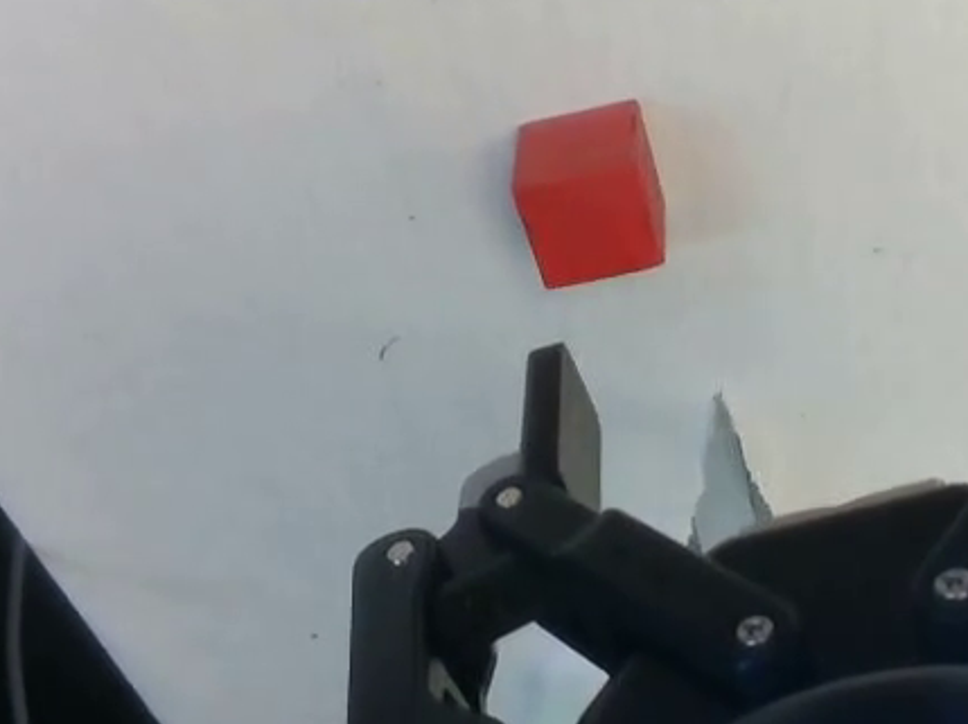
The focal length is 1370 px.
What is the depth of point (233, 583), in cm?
74.5
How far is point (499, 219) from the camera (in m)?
0.584
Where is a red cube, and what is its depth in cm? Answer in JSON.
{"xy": [585, 179], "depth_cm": 51.4}
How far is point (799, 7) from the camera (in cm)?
52.0
